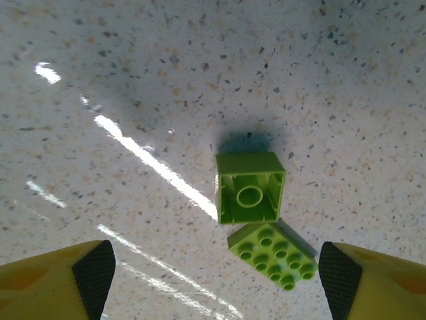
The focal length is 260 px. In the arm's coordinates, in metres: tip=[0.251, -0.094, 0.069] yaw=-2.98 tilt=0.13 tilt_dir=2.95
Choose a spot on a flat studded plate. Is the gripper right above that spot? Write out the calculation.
Flat studded plate: at (273, 255)
Spot straight below the gripper: (204, 169)
Offset right in the picture ≈ 0.043 m
Offset up in the picture ≈ -0.062 m
Picture right, in the arm's axes = (cos(yaw), sin(yaw)) = (cos(-2.98), sin(-2.98)) = (-0.987, -0.161)
Picture up, in the arm's axes = (-sin(yaw), cos(yaw)) = (0.161, -0.987)
Move = offset right × picture right + offset up × picture up = 0.043 × (-0.987, -0.161) + (-0.062) × (0.161, -0.987) = (-0.052, 0.054) m
Target = tip + move = (0.251, -0.094) + (-0.052, 0.054) = (0.199, -0.040) m
Length of the move = √((-0.052)² + 0.054²) = 0.075 m
Lined up (within 0.02 m)? 0.075 ≥ 0.02, so no
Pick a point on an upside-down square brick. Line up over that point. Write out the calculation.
Upside-down square brick: at (251, 188)
Spot straight below the gripper: (204, 169)
Offset right in the picture ≈ 0.023 m
Offset up in the picture ≈ -0.003 m
Picture right, in the arm's axes = (cos(yaw), sin(yaw)) = (cos(-2.98), sin(-2.98)) = (-0.987, -0.161)
Picture up, in the arm's axes = (-sin(yaw), cos(yaw)) = (0.161, -0.987)
Move = offset right × picture right + offset up × picture up = 0.023 × (-0.987, -0.161) + (-0.003) × (0.161, -0.987) = (-0.023, -0.001) m
Target = tip + move = (0.251, -0.094) + (-0.023, -0.001) = (0.228, -0.095) m
Length of the move = √((-0.023)² + (-0.001)²) = 0.023 m
Lined up already (within 0.02 m)? 0.023 ≥ 0.02, so no
